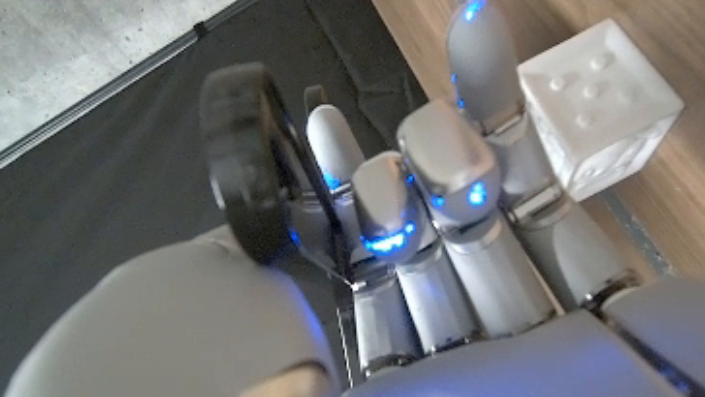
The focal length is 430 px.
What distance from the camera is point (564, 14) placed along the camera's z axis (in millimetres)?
239

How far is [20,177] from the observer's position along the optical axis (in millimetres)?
974

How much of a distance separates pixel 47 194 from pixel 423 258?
39.71 inches

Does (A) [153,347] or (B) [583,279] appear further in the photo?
(B) [583,279]

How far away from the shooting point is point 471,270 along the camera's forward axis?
97 mm

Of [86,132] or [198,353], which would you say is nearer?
[198,353]

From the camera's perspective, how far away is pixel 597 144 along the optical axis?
0.592 ft

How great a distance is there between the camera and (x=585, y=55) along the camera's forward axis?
20.0 cm

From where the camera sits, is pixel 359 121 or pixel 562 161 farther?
pixel 359 121

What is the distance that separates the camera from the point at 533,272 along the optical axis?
95 mm

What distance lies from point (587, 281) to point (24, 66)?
1197 millimetres

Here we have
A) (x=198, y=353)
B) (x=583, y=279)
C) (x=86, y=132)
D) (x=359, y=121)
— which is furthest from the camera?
(x=86, y=132)

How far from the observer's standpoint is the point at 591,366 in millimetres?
59

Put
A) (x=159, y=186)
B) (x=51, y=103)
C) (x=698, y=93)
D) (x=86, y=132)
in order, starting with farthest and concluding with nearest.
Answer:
(x=51, y=103)
(x=86, y=132)
(x=159, y=186)
(x=698, y=93)

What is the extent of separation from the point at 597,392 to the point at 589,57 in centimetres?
18.4

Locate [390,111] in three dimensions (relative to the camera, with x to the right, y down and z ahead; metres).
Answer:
(0.065, -0.126, 0.701)

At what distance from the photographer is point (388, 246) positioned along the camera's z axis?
10.3cm

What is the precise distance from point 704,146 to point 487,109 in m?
0.14

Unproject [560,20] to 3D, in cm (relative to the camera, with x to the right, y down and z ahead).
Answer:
(12.0, -9.3, 24.5)

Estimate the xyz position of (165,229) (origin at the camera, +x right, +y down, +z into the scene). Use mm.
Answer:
(-307, 51, 750)

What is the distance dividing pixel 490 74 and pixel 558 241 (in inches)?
1.56

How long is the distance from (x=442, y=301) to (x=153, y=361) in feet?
0.22

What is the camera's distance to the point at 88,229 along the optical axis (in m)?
0.82
